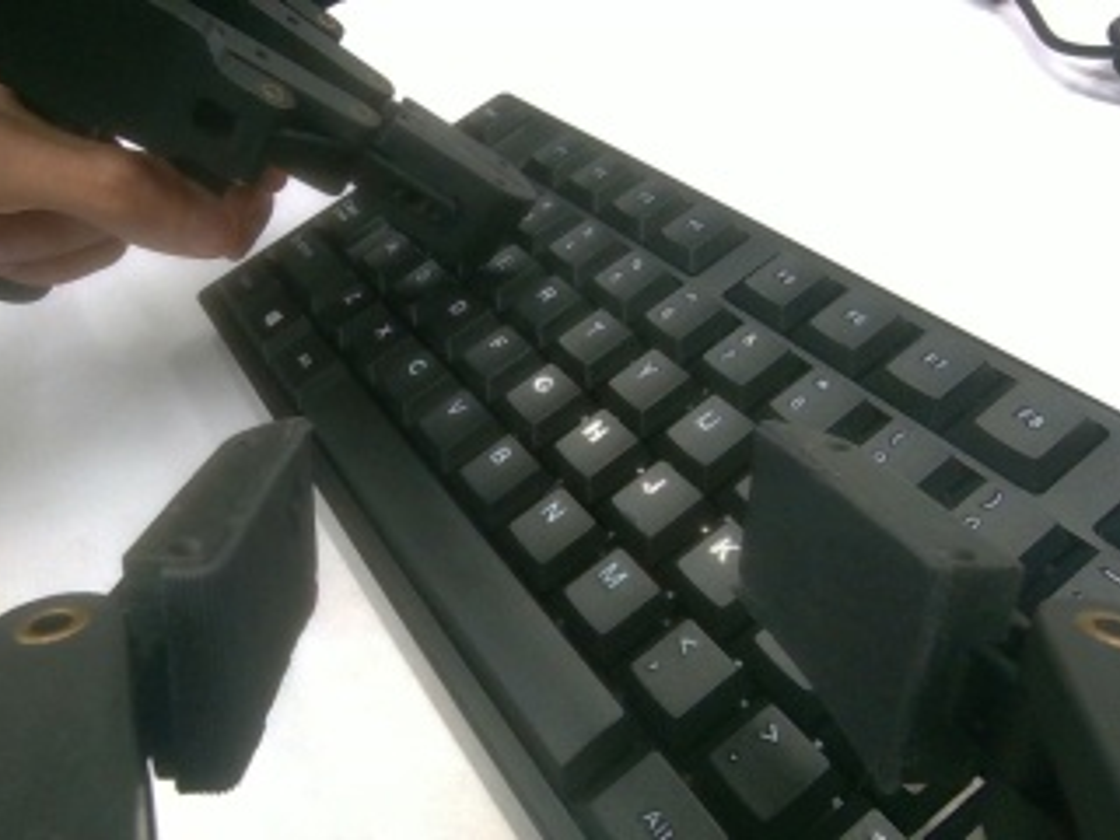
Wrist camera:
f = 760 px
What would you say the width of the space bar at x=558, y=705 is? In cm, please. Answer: 1.7
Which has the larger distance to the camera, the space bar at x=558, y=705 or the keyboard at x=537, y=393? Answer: keyboard
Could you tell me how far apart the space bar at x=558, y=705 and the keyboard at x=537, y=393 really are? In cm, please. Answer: 7.0
